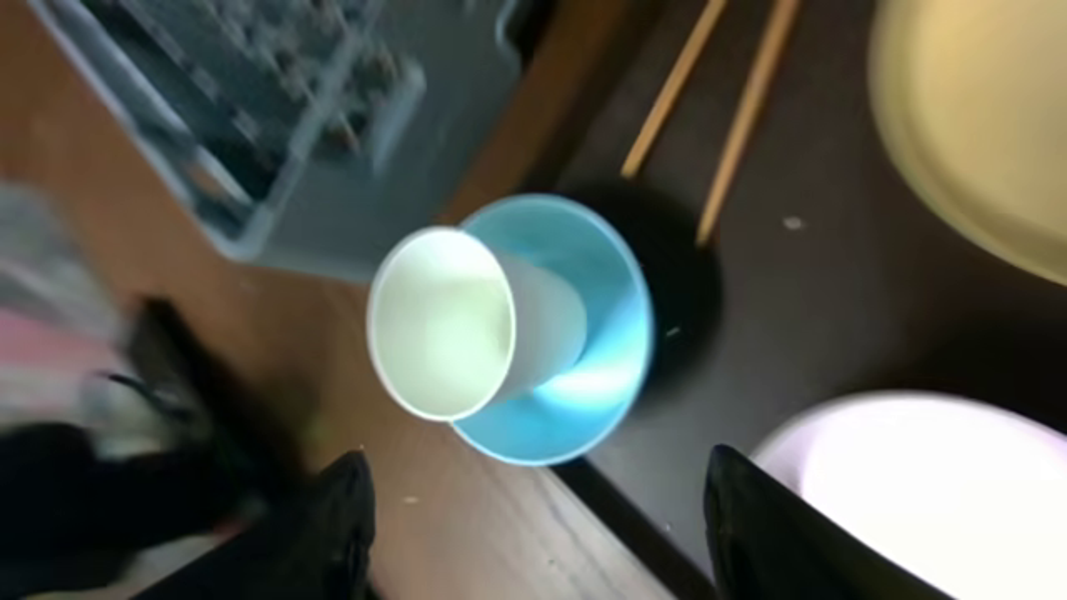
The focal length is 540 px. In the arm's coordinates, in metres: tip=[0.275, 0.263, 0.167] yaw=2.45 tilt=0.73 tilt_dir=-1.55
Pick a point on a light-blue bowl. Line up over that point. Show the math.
Light-blue bowl: pixel (536, 430)
Where the gripper would land: (724, 410)
Gap right in the picture: about -0.084 m
Gap up in the picture: about -0.013 m
Picture right, in the arm's axes = (cos(yaw), sin(yaw)) = (cos(2.45), sin(2.45)) = (-0.770, 0.638)
Picture up, in the arm's axes = (-sin(yaw), cos(yaw)) = (-0.638, -0.770)
Move = gap right * picture right + gap up * picture up = -0.084 * (-0.770, 0.638) + (-0.013) * (-0.638, -0.770) = (0.073, -0.044) m
Goal = tip + move = (0.275, 0.263) + (0.073, -0.044) = (0.348, 0.219) m
Length of the move = sqrt(0.073^2 + (-0.044)^2) = 0.085 m
Lined up before moving (within 0.02 m)? 0.085 >= 0.02, so no
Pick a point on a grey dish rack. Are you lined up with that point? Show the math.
Grey dish rack: pixel (324, 99)
Where the gripper would land: (724, 410)
Gap right in the picture: about -0.148 m
Gap up in the picture: about 0.138 m
Picture right, in the arm's axes = (cos(yaw), sin(yaw)) = (cos(2.45), sin(2.45)) = (-0.770, 0.638)
Picture up, in the arm's axes = (-sin(yaw), cos(yaw)) = (-0.638, -0.770)
Move = gap right * picture right + gap up * picture up = -0.148 * (-0.770, 0.638) + 0.138 * (-0.638, -0.770) = (0.026, -0.201) m
Goal = tip + move = (0.275, 0.263) + (0.026, -0.201) = (0.301, 0.062) m
Length of the move = sqrt(0.026^2 + (-0.201)^2) = 0.203 m
Lined up (within 0.02 m)? 0.203 >= 0.02, so no
